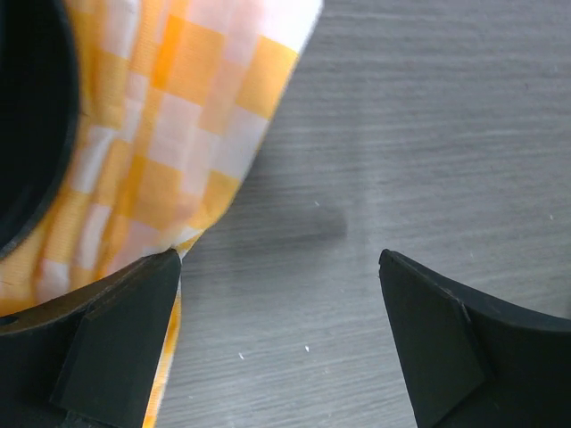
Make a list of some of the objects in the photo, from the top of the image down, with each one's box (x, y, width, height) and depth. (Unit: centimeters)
- yellow checkered cloth: [0, 0, 321, 428], 13.1 cm
- black pan: [0, 0, 79, 259], 12.0 cm

